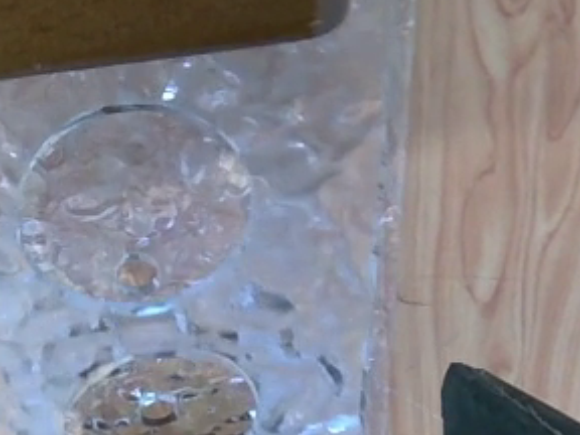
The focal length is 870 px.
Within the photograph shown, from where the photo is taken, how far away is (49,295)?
129 mm

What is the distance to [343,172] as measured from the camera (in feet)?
0.430

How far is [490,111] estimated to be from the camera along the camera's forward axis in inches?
8.62

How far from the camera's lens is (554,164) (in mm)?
232

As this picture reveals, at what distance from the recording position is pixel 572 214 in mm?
243

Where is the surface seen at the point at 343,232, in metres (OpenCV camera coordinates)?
(0.008, 0.003, 0.137)

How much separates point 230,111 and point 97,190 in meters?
0.022

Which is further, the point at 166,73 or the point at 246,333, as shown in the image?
the point at 246,333

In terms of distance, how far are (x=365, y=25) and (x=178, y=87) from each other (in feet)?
0.086

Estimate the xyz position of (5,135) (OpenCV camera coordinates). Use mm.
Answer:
(-38, -11, 114)

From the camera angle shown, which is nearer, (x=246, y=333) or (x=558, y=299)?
(x=246, y=333)

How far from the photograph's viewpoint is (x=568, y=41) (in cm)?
21.4

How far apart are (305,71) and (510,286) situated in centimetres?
15.0

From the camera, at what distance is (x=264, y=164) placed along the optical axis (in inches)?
4.98

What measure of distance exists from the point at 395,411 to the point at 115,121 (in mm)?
179

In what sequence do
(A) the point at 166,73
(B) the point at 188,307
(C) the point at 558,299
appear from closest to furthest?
(A) the point at 166,73 → (B) the point at 188,307 → (C) the point at 558,299

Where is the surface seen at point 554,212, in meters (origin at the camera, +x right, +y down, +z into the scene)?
(0.070, -0.001, 0.241)

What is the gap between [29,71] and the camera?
0.099m

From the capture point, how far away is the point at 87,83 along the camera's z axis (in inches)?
4.42

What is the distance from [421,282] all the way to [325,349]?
99 mm

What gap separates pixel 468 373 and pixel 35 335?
70 mm

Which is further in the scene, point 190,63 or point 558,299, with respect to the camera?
point 558,299

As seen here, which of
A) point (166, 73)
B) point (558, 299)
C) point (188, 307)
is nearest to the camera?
point (166, 73)
